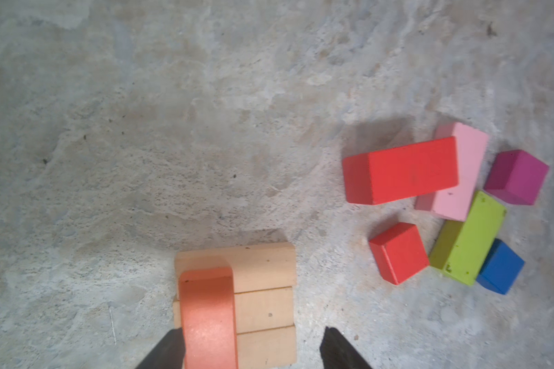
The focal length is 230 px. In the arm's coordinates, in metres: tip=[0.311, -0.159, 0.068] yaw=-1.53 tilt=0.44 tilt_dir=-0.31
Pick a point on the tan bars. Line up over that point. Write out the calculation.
Tan bars: pixel (263, 310)
Spot straight below the gripper: (240, 289)
Offset right in the picture: about 0.013 m
Offset up in the picture: about -0.014 m
Picture right, in the arm's axes = (cos(yaw), sin(yaw)) = (cos(-1.53), sin(-1.53)) = (0.041, -0.999)
Picture up, in the arm's axes = (-sin(yaw), cos(yaw)) = (0.999, 0.041)
Move = offset right * picture right + offset up * picture up = 0.013 * (0.041, -0.999) + (-0.014) * (0.999, 0.041) = (-0.013, -0.014) m
New position = tip + move = (0.311, -0.159) + (-0.013, -0.014) = (0.298, -0.173) m
Distance to move = sqrt((-0.013)^2 + (-0.014)^2) = 0.019 m
Lined up to begin with (within 0.02 m)? 0.019 < 0.02, so yes
